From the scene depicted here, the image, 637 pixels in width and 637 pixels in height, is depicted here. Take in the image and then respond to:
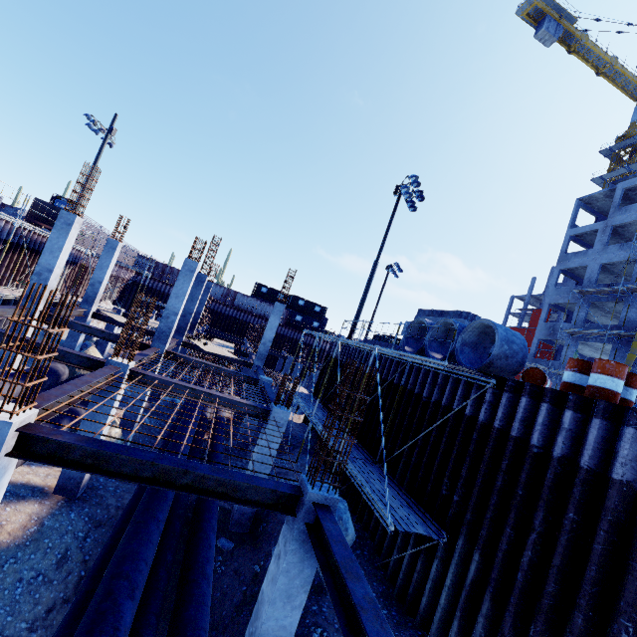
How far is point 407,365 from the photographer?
1179 centimetres

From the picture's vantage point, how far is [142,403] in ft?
45.3

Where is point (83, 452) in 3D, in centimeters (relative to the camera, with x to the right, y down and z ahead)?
(-354, 201, 479)

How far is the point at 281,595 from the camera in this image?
209 inches

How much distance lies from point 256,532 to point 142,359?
726cm

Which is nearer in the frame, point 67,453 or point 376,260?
point 67,453

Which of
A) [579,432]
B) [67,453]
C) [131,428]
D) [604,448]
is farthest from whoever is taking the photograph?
[131,428]

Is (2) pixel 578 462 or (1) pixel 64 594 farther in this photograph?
(1) pixel 64 594

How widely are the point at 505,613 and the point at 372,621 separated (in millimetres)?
4769

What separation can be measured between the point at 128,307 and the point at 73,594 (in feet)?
127

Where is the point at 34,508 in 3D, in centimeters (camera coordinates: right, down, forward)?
(-711, 474, 797)

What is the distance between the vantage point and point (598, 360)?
22.0 feet

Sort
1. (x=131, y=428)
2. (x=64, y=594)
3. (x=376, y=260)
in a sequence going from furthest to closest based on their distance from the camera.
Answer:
1. (x=376, y=260)
2. (x=131, y=428)
3. (x=64, y=594)

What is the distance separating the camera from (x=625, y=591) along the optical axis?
4.68 m

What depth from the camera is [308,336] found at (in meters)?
46.1

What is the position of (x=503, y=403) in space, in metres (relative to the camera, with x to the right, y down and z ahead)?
(4.45, 2.05, 7.68)

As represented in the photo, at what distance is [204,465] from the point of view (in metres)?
5.34

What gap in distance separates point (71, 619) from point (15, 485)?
18.1ft

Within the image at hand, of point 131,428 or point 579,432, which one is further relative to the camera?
point 131,428

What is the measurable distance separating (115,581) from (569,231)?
4541 centimetres

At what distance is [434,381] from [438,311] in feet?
29.6

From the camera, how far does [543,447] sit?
21.5 feet

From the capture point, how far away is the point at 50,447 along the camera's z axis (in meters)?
4.68
